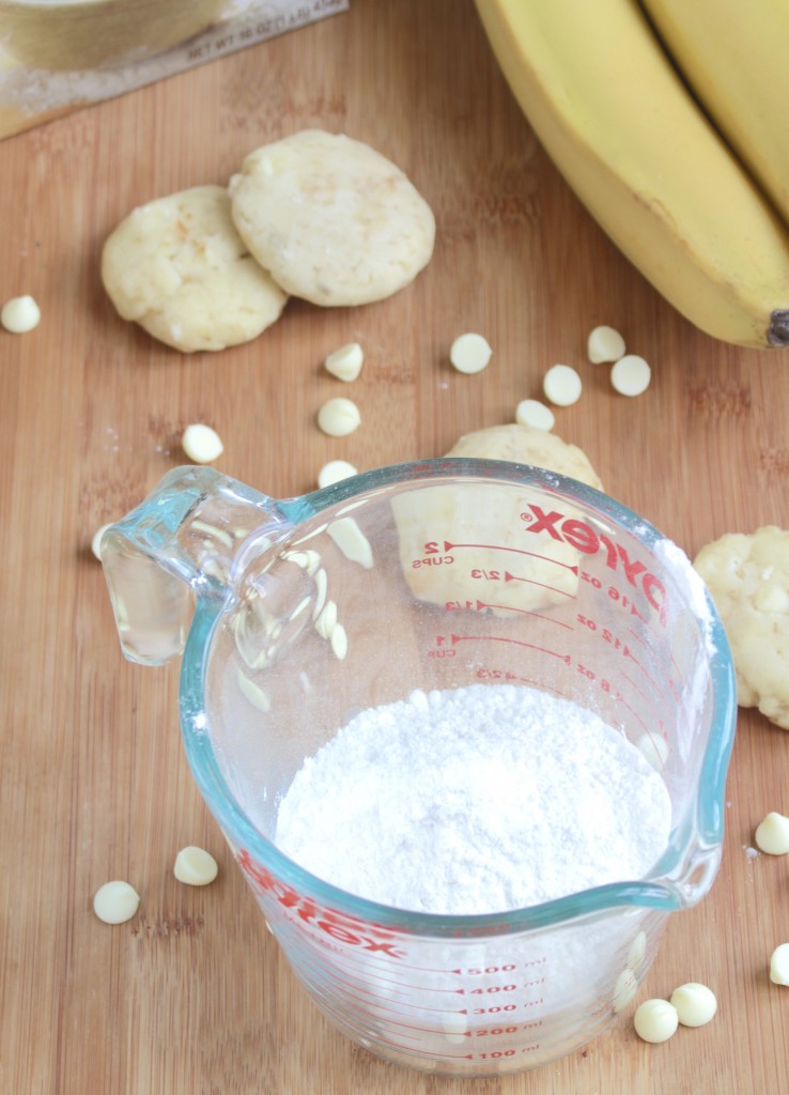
For a two-finger grasp, how wide is the pale round cookie near (x=331, y=219)?
Answer:
6.1 cm
